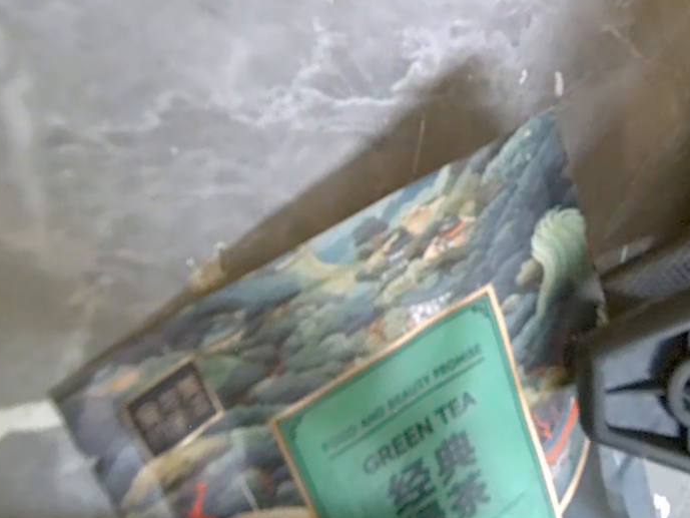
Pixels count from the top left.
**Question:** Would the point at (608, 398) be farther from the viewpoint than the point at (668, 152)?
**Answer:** no

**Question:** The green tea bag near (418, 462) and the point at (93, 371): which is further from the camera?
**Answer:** green tea bag near (418, 462)

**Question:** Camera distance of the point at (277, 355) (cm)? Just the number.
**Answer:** 9.6

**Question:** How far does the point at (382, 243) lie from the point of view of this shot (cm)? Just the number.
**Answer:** 10.1

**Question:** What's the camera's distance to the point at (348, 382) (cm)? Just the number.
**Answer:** 10.0

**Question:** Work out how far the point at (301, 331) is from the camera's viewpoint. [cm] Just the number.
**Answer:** 9.7

